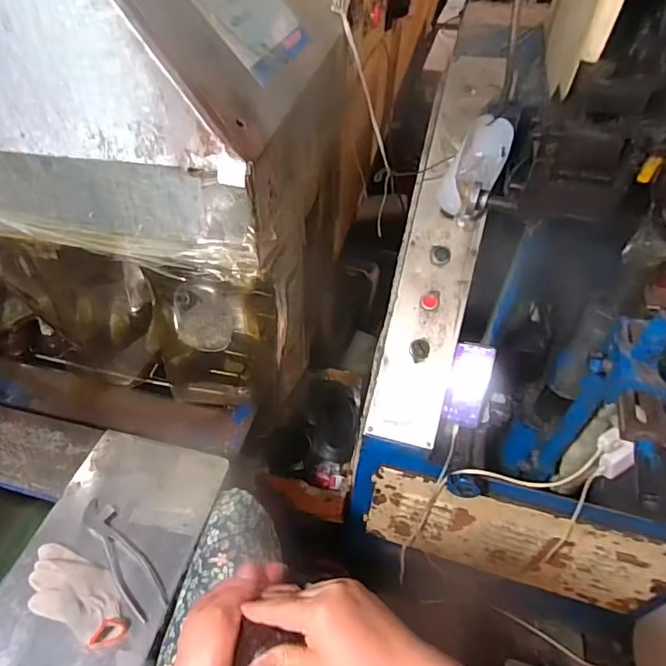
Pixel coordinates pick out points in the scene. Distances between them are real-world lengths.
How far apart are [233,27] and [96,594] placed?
0.720 metres

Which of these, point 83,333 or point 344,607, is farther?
point 83,333

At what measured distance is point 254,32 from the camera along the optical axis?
637 mm

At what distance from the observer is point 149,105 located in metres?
0.532

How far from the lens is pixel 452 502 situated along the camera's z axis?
1.024 metres

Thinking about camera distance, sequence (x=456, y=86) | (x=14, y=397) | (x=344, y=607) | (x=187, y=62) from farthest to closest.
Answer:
(x=456, y=86) > (x=14, y=397) > (x=187, y=62) > (x=344, y=607)

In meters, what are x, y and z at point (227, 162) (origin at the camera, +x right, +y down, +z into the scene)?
(-0.117, -0.183, 0.540)

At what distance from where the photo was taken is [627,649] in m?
1.244

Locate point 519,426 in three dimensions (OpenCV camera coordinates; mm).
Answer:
(365, 192, 1062)

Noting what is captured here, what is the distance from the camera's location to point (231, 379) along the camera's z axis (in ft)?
3.468

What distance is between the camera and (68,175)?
1.928ft

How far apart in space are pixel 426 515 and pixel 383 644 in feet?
2.420

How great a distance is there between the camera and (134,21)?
504 mm

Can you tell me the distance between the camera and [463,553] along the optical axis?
1.150m

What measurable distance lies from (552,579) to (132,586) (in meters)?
0.919

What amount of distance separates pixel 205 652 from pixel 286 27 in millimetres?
749

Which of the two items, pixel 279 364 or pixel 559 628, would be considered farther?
pixel 559 628

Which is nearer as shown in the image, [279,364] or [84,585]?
[84,585]

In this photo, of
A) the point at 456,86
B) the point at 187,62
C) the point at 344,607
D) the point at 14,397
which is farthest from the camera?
the point at 456,86

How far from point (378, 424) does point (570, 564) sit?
493 mm

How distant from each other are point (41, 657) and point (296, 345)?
23.35 inches

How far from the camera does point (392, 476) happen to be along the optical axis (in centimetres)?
101.7

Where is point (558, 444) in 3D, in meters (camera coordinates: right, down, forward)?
(0.395, 0.204, 0.951)
